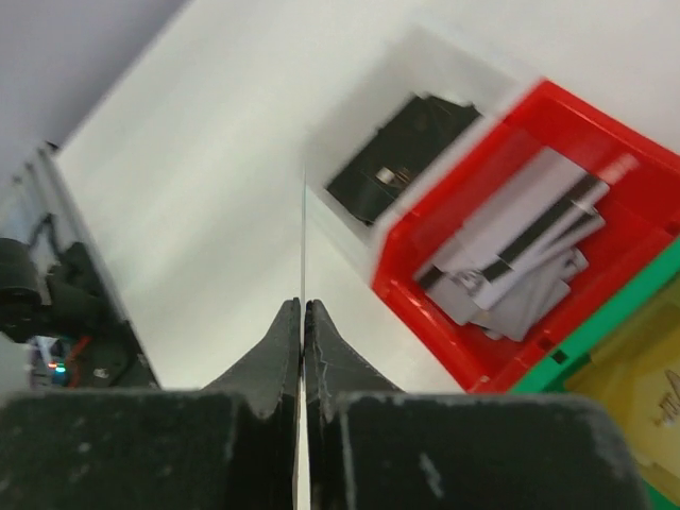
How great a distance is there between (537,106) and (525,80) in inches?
0.81

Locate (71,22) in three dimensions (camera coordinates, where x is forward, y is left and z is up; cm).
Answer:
(57.8, 35.4, 30.6)

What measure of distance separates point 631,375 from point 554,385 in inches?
2.21

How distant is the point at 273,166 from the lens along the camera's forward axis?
1.547ft

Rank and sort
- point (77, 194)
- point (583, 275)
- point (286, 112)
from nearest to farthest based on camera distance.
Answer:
point (583, 275), point (286, 112), point (77, 194)

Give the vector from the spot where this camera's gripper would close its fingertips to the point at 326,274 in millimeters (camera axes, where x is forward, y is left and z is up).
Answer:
(262, 0, 0)

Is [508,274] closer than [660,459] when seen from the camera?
No

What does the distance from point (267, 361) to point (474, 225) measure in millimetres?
289

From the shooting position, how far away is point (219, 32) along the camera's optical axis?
0.567 metres

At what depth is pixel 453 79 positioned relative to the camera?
0.381 m

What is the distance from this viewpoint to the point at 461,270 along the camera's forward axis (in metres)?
0.348

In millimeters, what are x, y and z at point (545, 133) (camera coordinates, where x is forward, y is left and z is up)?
(331, -143, 85)

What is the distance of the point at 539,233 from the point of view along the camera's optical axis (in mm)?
335

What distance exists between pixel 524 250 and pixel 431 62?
0.171 metres

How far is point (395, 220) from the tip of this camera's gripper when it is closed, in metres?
0.177

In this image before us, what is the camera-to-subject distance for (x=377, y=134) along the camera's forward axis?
0.415 m

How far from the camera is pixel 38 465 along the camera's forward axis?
0.030m

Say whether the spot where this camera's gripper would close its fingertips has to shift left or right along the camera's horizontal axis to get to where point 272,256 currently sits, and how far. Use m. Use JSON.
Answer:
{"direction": "left", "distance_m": 0.053}

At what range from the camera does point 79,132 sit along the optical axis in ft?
2.082

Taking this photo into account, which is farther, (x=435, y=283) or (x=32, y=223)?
(x=32, y=223)

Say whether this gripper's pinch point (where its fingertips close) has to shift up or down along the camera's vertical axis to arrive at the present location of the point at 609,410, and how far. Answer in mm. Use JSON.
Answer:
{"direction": "down", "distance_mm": 78}

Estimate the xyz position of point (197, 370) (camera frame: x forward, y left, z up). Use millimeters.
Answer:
(438, 140, -112)

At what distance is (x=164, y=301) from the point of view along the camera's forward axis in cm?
48.1

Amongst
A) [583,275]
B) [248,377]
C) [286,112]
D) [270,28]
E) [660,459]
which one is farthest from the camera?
[270,28]

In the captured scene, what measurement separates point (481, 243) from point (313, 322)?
254mm

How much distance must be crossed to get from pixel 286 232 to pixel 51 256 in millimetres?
355

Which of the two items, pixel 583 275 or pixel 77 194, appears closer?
pixel 583 275
